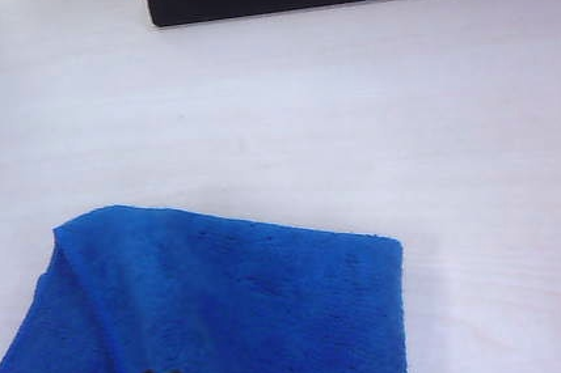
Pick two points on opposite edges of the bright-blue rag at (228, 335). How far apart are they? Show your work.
Physical span ≈ 14.8 cm
Endpoints: (17, 335), (403, 335)
Span in the image = 403 - 17 = 386 px
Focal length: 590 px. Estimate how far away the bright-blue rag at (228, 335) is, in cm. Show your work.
Depth = focal length × physical span / span in the image = 590 × 14.8 / 386 = 22.6 cm
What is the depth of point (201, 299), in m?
0.214
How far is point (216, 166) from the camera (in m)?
0.299
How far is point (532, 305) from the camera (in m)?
0.227
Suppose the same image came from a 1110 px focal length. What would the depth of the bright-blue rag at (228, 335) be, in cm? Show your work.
Depth = focal length × physical span / span in the image = 1110 × 14.8 / 386 = 42.6 cm
